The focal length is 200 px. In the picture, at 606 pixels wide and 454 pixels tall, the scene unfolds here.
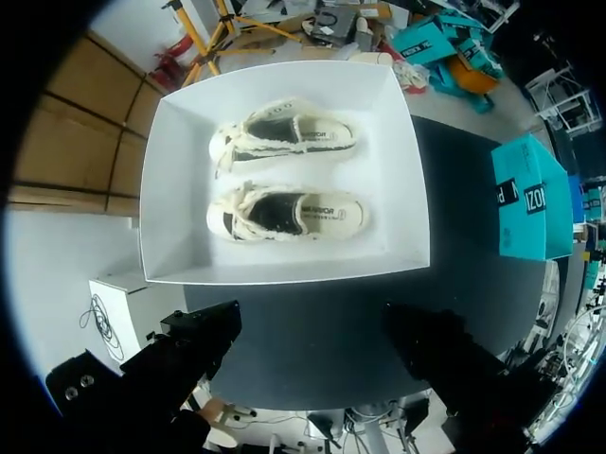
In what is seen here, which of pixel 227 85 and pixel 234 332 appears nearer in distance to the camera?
pixel 234 332

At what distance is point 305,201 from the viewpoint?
1.044 ft

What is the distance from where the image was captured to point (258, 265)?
13.62 inches

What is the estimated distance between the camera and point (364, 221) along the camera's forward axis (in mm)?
314

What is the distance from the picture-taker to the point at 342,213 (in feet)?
1.041

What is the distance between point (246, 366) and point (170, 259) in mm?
273

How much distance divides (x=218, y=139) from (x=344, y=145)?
0.695 feet

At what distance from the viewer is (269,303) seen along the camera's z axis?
347 millimetres

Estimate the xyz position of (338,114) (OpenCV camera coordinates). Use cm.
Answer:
(5.6, -23.2, 34.0)

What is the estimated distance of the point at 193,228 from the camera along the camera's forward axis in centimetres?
34.3

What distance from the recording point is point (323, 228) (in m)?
0.318

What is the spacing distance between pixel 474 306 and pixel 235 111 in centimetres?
68.4

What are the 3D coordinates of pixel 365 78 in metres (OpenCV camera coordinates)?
(0.087, -0.243, 0.237)

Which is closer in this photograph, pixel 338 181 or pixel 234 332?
pixel 234 332

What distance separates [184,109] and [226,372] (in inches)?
21.32

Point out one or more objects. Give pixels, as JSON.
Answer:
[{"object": "white box", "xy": [284, 270]}]

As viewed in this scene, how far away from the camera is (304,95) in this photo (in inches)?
11.11

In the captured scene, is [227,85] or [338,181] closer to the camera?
[227,85]
